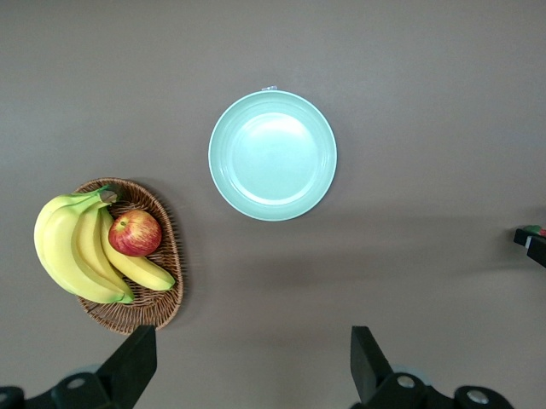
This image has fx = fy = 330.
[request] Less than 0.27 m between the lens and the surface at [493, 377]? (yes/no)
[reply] no
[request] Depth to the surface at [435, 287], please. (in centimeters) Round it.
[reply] The depth is 54 cm.
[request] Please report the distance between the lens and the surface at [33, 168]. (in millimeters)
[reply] 579 mm.
